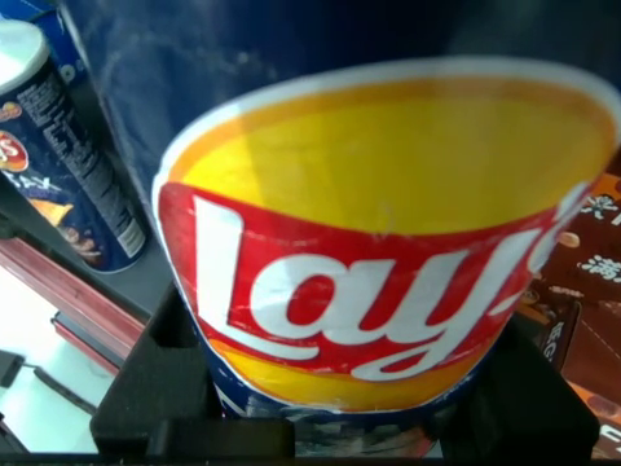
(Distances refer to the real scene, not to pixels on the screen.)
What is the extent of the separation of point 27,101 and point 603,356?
291 mm

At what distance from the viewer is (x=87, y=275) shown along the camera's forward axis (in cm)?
36.9

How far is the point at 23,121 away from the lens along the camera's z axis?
223 mm

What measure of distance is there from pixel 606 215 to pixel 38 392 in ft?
4.538

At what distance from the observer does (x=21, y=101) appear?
21.6 cm

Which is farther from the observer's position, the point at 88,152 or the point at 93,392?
the point at 93,392

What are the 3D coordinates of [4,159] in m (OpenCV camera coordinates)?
(-0.182, -0.044, 0.241)

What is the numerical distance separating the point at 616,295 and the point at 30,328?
4.724ft

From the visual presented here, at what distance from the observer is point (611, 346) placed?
161 millimetres

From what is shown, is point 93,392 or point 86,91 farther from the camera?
point 93,392

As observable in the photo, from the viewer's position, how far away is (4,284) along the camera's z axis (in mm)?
1311

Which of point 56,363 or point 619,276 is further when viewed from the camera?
point 56,363

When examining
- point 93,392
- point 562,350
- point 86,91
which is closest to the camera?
point 562,350

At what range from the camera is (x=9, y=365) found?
1.176 metres

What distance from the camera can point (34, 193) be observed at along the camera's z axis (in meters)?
0.270

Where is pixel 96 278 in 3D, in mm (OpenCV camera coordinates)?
(-190, 41, 364)

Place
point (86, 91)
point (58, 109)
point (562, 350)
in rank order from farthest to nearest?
1. point (86, 91)
2. point (58, 109)
3. point (562, 350)

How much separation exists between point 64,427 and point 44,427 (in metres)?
0.056

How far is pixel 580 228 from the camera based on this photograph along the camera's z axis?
9.43 inches

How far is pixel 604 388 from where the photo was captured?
0.153 meters

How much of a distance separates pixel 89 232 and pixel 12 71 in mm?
134

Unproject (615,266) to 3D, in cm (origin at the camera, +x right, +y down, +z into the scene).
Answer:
(17.3, 1.9, 24.6)

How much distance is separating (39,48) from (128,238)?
165 mm
